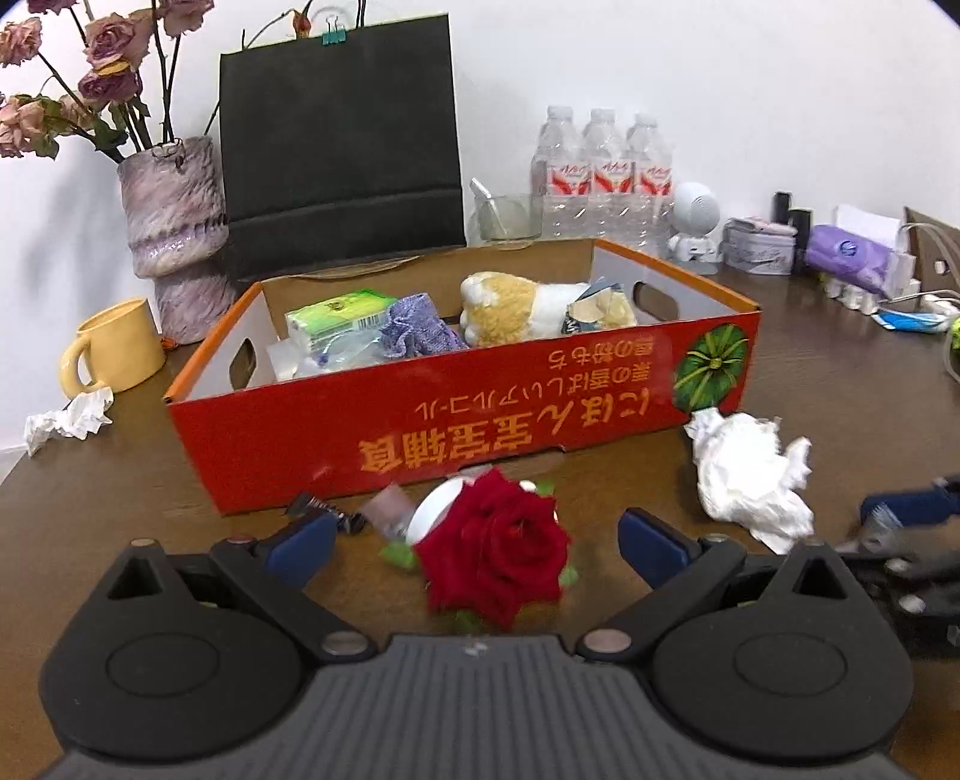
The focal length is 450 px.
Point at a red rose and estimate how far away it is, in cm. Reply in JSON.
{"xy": [494, 549], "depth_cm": 15.0}
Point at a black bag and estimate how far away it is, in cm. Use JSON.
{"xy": [338, 132], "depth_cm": 38.6}
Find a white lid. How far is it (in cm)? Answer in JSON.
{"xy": [434, 510], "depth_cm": 16.0}
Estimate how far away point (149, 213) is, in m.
0.361
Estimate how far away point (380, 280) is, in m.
0.392
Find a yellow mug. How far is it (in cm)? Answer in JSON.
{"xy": [114, 348], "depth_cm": 34.3}
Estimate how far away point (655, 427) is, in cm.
25.1
